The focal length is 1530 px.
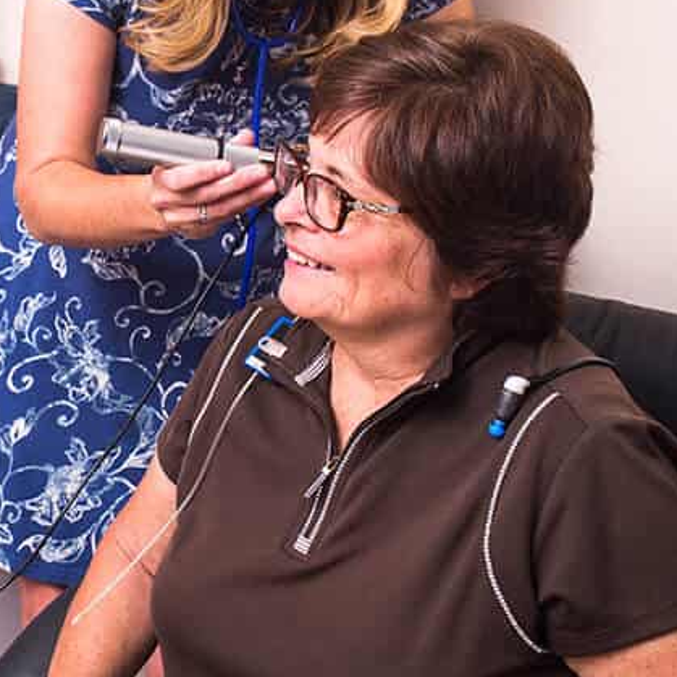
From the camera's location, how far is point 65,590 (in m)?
1.91

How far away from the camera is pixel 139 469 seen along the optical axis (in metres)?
1.84

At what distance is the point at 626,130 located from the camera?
5.79ft

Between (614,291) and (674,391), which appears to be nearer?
(674,391)

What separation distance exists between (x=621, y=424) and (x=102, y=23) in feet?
2.59

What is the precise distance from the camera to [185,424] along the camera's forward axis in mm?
1478

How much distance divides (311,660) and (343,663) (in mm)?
30

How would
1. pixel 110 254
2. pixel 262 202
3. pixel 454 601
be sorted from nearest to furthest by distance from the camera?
pixel 454 601 → pixel 262 202 → pixel 110 254

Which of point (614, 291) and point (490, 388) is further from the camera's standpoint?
point (614, 291)

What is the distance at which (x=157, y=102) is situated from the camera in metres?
1.72

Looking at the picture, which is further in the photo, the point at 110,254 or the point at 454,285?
the point at 110,254

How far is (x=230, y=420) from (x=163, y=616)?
18 centimetres

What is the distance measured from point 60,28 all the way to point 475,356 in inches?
25.4

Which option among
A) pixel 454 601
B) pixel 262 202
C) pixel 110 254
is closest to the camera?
pixel 454 601

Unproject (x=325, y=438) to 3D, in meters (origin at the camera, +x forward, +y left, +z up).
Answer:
(1.34, 0.01, -0.09)

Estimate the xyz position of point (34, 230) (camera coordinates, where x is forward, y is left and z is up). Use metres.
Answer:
(1.64, 0.33, 0.12)

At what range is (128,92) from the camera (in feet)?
5.64

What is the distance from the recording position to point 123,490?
6.04ft

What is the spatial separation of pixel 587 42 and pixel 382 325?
64cm

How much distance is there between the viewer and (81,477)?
1848 millimetres

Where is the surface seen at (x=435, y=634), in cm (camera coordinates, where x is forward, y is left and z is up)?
(120, -8, -23)

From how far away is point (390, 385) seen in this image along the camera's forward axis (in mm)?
1333

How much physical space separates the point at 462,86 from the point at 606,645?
45cm
